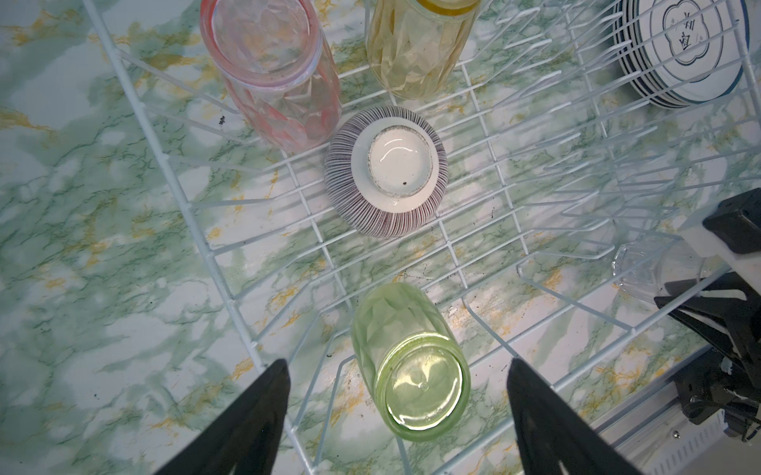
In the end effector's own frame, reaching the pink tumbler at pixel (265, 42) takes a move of 7.0 cm to the left, 10.4 cm up and 11.1 cm forward.
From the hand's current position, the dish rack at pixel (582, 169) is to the right.
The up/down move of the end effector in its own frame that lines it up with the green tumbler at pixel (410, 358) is 6.0 cm down.
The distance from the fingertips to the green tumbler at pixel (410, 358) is 7.9 cm.
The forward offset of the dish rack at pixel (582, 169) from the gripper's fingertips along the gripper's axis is 25.9 cm.
